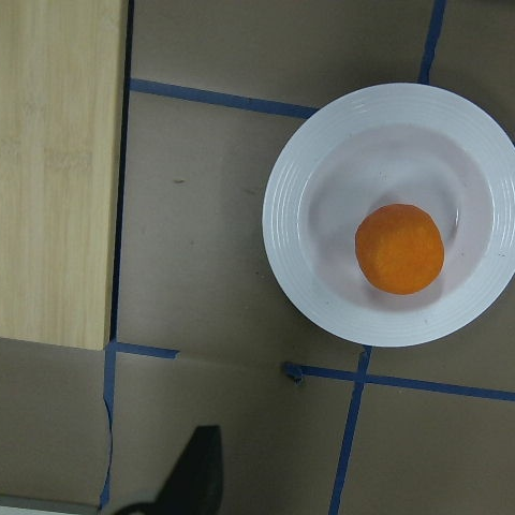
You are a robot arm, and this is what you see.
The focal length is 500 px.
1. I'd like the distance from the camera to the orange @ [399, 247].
Its depth is about 378 mm.
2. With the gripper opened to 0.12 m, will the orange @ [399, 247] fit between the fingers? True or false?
true
